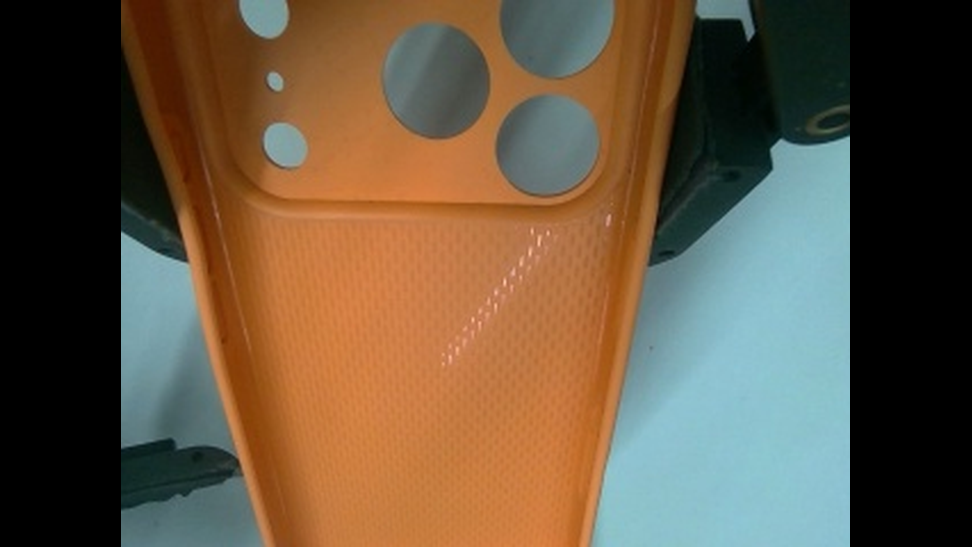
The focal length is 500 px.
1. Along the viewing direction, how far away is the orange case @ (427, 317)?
About 87 mm
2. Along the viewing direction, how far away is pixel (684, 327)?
About 174 mm
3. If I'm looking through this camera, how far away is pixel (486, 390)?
About 93 mm
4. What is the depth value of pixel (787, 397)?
About 184 mm
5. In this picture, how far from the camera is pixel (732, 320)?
About 173 mm
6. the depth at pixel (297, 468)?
About 105 mm
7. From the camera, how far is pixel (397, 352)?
About 91 mm
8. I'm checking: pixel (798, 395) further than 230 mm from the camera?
No
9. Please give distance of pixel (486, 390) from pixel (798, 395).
About 148 mm
